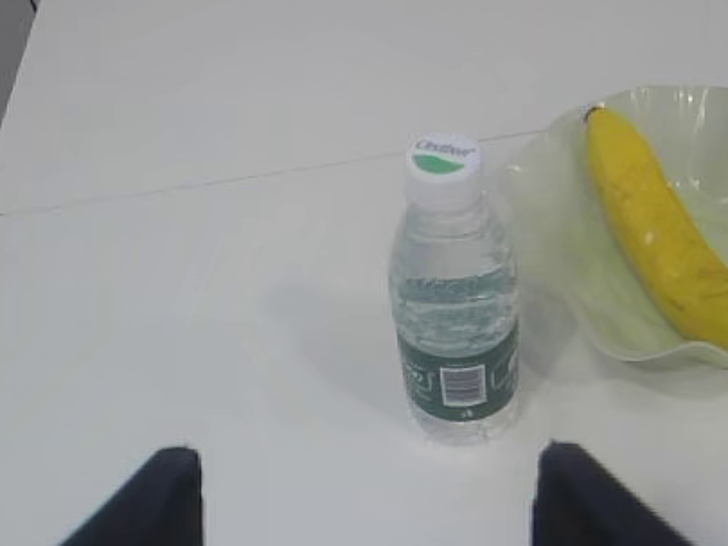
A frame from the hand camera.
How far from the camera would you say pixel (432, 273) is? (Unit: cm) 37.1 cm
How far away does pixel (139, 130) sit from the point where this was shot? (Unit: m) 0.673 m
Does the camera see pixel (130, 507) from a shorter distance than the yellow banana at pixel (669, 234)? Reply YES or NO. YES
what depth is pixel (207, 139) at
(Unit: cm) 65.3 cm
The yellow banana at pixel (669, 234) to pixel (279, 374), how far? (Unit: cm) 23.0 cm
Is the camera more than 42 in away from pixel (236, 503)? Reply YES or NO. NO
